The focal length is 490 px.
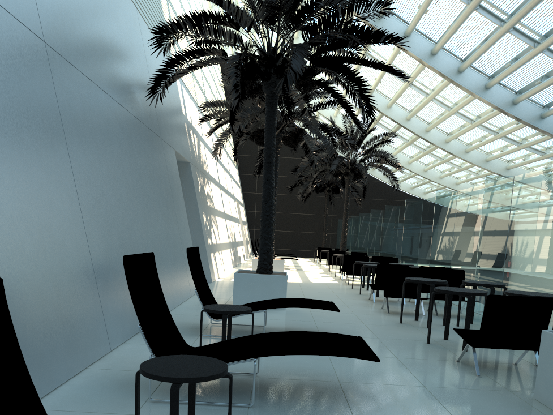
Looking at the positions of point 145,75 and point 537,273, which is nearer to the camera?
point 537,273

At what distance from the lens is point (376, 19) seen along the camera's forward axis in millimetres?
15910

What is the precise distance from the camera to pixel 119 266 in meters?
6.15

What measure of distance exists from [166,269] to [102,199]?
2.70 m

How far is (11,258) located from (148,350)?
214 cm

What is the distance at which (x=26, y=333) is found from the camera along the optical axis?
369 centimetres

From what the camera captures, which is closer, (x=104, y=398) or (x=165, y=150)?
(x=104, y=398)

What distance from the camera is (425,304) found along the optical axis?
36.3 feet

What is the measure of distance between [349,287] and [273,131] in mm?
6179

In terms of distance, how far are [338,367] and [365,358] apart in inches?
57.1

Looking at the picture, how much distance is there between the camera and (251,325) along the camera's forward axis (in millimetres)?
7185

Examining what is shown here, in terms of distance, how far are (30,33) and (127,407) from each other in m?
3.73

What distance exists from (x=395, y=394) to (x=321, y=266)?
19.9 m

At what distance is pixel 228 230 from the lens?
67.9 ft

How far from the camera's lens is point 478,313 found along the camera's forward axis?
8.99 m

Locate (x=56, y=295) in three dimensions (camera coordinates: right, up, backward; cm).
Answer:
(-196, -78, -432)

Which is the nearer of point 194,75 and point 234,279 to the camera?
point 234,279

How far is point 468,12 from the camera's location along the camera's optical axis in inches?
514

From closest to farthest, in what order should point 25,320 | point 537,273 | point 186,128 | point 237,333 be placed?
point 25,320
point 237,333
point 537,273
point 186,128

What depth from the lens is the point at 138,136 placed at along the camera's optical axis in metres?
8.60

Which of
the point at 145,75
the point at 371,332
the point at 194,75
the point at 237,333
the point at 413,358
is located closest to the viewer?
the point at 413,358

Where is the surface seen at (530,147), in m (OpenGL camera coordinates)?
(9.28, 2.14, -18.84)

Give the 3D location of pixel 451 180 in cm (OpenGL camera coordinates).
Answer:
(960, 143, -2781)
